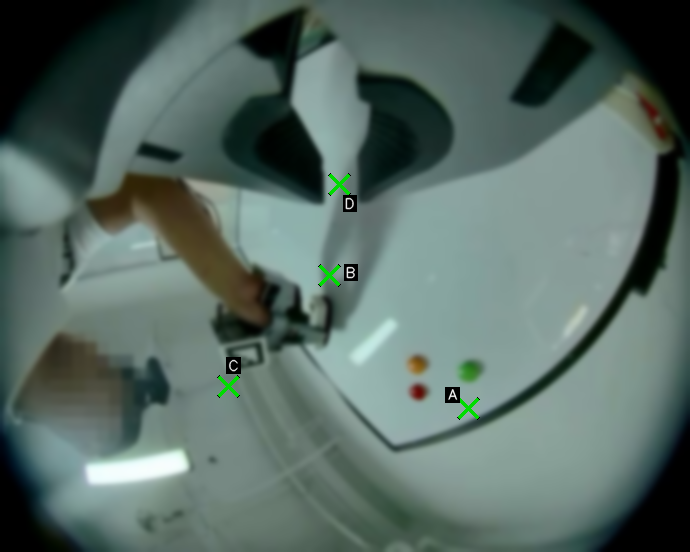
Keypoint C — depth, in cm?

157

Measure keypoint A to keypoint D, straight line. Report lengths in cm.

45

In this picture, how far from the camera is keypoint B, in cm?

35

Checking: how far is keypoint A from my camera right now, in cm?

18

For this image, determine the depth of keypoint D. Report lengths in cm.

28

